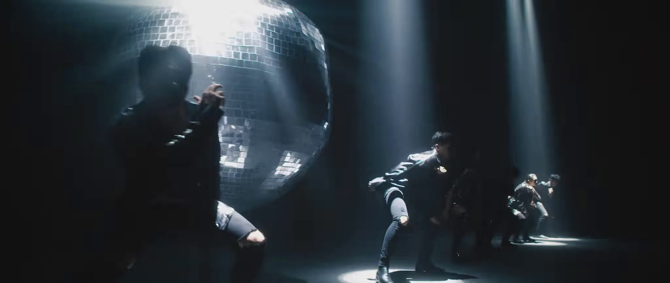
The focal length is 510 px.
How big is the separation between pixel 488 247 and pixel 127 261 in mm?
1991

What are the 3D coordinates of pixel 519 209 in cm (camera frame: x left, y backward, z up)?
(-285, -795, -104)

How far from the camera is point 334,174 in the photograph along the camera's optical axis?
7.53 metres

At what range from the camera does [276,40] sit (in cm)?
173

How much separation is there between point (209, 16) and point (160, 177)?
556mm

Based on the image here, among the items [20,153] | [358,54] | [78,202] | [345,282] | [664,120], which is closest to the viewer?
[78,202]

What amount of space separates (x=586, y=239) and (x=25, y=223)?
9.50 metres

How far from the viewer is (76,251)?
281cm

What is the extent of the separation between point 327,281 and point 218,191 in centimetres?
207

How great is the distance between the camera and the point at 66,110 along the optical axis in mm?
1939

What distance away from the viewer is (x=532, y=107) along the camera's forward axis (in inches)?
393

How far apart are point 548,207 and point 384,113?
5.09m

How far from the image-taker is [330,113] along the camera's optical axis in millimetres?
2027

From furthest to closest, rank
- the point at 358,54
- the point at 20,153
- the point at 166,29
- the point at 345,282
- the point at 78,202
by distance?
the point at 358,54
the point at 345,282
the point at 20,153
the point at 78,202
the point at 166,29

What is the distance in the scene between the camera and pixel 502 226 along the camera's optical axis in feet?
24.2

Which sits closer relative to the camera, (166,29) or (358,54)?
(166,29)

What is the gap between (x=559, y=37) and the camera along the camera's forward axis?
921 cm

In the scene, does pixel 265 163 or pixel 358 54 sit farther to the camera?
pixel 358 54

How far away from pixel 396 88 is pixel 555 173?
15.1ft

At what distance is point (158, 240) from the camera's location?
180 centimetres

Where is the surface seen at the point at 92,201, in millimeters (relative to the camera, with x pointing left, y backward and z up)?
(886, -1875, -219)

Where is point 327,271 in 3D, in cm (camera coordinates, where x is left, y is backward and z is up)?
(6, -418, -106)

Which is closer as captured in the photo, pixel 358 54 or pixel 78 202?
pixel 78 202
